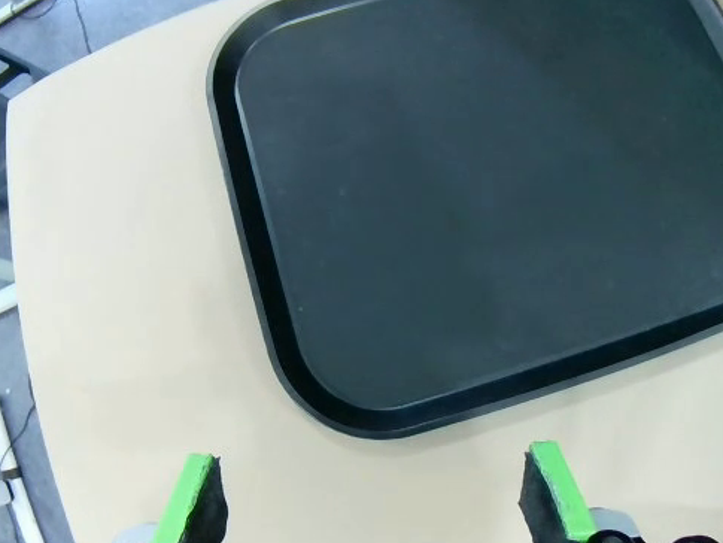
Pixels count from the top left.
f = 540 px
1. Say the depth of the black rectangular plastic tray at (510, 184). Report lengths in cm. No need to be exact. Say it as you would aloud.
Twenty-nine centimetres
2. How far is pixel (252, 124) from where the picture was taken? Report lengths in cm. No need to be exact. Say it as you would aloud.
Thirty centimetres
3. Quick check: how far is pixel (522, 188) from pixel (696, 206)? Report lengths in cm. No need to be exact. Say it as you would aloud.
Eleven centimetres
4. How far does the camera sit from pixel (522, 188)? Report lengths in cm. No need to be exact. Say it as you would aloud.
Twenty-eight centimetres
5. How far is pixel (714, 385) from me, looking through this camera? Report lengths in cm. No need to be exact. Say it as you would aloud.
Twenty-six centimetres
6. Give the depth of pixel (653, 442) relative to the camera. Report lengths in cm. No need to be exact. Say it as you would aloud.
Twenty-six centimetres
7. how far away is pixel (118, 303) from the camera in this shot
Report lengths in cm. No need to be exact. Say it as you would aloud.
Thirty centimetres
